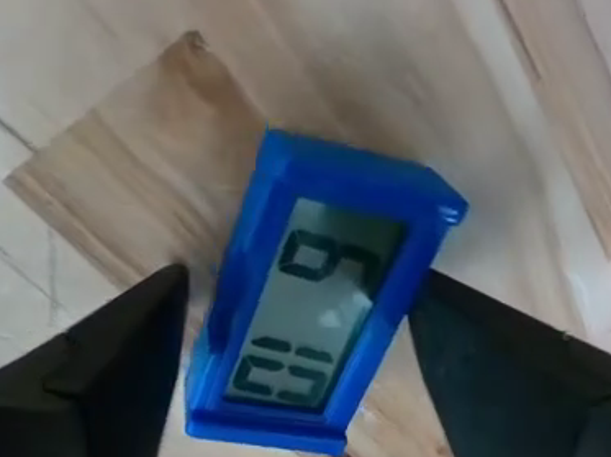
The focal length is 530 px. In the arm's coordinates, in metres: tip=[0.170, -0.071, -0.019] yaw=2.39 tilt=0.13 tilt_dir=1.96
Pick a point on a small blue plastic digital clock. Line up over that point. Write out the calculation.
Small blue plastic digital clock: pixel (316, 302)
Spot straight below the gripper: (294, 301)
Gap right in the image ≈ 0.000 m
Gap up in the image ≈ 0.012 m
Image right, in the arm's axes = (cos(yaw), sin(yaw)) = (cos(2.39), sin(2.39)) = (-0.731, 0.683)
Image up, in the arm's axes = (-sin(yaw), cos(yaw)) = (-0.683, -0.731)
Move = gap right * image right + gap up * image up = 0.000 * (-0.731, 0.683) + 0.012 * (-0.683, -0.731) = (-0.008, -0.009) m
Target = tip + move = (0.170, -0.071) + (-0.008, -0.009) = (0.162, -0.080) m
Length of the move = sqrt((-0.008)^2 + (-0.009)^2) = 0.012 m
Lined up already (within 0.02 m)? 0.012 < 0.02, so yes
